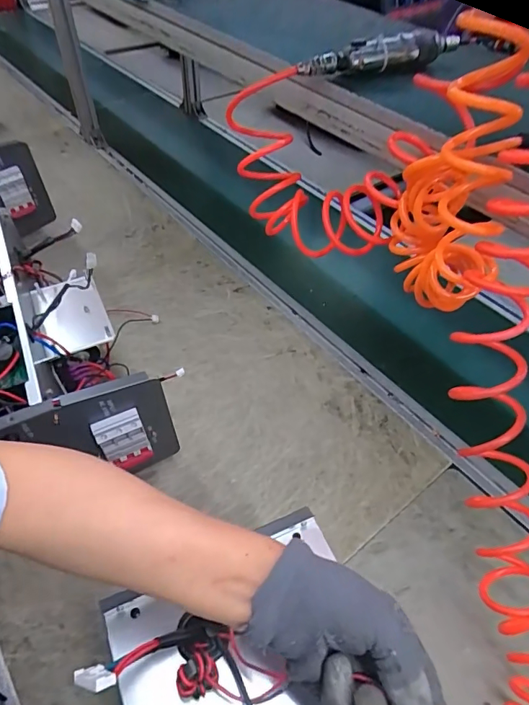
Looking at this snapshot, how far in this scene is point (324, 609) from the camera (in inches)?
10.55

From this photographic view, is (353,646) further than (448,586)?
No

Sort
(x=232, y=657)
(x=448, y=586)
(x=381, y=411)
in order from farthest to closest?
(x=381, y=411), (x=448, y=586), (x=232, y=657)

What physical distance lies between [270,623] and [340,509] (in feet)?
1.256

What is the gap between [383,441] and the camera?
2.306 feet

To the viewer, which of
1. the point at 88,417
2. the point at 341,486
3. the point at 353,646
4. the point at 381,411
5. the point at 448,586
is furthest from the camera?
the point at 381,411

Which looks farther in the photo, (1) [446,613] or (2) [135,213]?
(2) [135,213]

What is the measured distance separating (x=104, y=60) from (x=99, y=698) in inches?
76.62

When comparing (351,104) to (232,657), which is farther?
(351,104)

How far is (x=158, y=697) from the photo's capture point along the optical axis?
0.355 metres

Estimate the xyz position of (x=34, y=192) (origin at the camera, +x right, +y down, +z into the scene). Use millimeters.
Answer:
(-473, -328, 940)

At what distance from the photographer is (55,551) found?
0.935ft

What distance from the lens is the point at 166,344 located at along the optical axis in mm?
823

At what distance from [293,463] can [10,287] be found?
46.4cm

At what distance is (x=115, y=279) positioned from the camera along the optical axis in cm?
93.7

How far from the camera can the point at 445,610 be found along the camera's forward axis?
1.839 feet

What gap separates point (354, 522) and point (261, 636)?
0.377 m

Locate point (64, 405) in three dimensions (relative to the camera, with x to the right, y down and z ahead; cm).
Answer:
(-21.6, 5.7, 49.4)

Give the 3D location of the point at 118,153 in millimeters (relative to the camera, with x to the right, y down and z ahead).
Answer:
(-396, -540, 1240)

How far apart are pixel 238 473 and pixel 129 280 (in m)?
0.482

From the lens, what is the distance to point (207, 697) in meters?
0.357

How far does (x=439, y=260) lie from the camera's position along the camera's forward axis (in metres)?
0.476

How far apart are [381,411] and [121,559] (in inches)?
21.08
